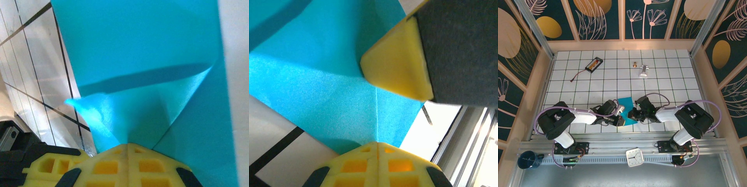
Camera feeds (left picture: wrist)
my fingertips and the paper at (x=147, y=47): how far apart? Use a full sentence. From the fingertips, the distance to the paper at (x=147, y=47) comes to 62 mm.
